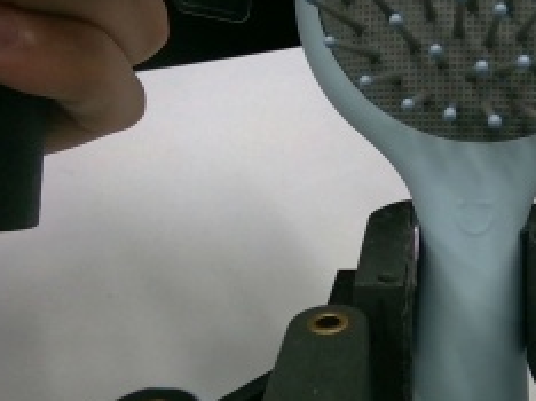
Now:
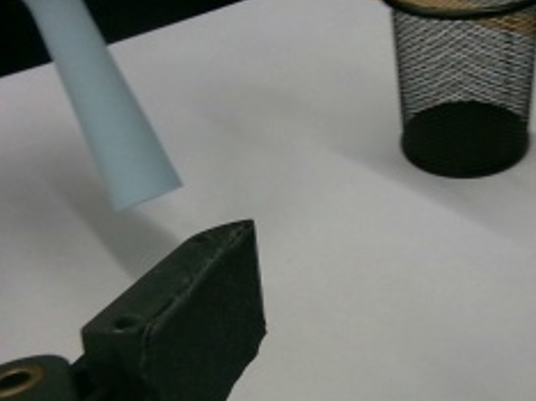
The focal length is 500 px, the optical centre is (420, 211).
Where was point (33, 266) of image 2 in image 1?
[248, 349]
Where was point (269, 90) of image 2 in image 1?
hidden
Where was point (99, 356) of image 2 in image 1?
on the gripper
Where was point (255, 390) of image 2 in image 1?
out of view
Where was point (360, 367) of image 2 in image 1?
out of view
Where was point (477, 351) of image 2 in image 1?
out of view
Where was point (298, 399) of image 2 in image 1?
out of view
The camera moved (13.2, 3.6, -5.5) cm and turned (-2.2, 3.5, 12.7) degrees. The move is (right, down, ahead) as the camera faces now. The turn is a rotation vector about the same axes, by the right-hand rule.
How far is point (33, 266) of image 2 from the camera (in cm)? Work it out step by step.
In image 1: (248, 349)
Lens distortion: small
Corrected for the turn = (248, 349) rotated by (2.2, -3.5, -12.7) degrees = (249, 369)
Disparity in x = 249 - 33 = 216 px
Pixels from centre = 249 - 420 = -171 px
Depth = (focal length · move right - pixels from centre · move ahead) / disparity = (500 · 13.2 - (-171) · (-5.5)) / 216 = (6600 - 940.5) / 216 = 5659.5 / 216 = 26.2 cm
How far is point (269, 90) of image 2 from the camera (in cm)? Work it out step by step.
In image 1: hidden, so can't triangulate
Depth ≈ 40.3 cm
